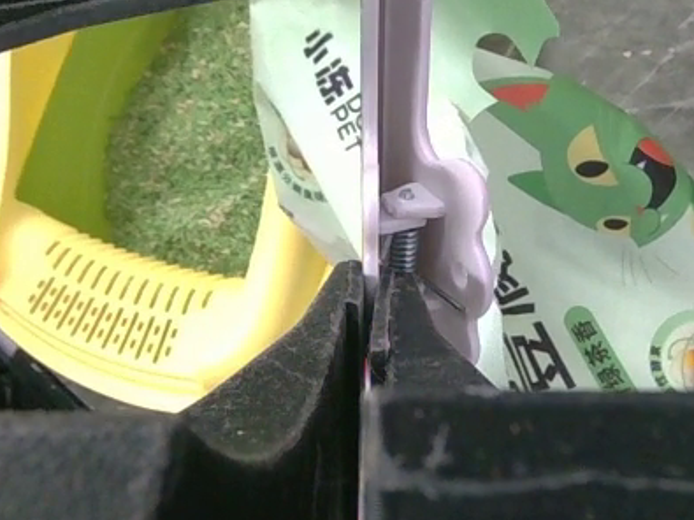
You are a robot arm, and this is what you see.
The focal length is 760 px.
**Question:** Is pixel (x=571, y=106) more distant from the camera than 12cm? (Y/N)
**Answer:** Y.

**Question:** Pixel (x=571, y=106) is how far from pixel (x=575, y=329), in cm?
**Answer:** 9.0

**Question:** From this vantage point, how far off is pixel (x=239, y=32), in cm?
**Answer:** 54.0

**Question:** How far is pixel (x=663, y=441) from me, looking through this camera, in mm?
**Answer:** 34

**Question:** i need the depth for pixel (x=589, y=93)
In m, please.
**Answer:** 0.306

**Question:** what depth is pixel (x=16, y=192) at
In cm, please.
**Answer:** 50.7

